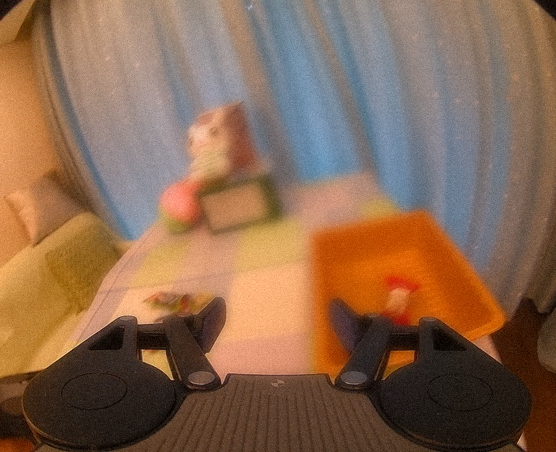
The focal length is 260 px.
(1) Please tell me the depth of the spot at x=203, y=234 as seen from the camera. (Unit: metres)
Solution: 0.701 m
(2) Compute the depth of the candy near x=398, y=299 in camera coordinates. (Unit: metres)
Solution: 0.305 m
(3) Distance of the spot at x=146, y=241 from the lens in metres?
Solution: 0.780 m
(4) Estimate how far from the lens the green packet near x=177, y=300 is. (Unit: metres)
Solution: 0.453 m
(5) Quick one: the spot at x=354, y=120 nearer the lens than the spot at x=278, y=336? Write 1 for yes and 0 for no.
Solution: 0
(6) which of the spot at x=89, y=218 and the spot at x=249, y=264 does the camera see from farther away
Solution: the spot at x=89, y=218
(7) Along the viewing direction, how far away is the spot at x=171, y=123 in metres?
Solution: 0.908 m
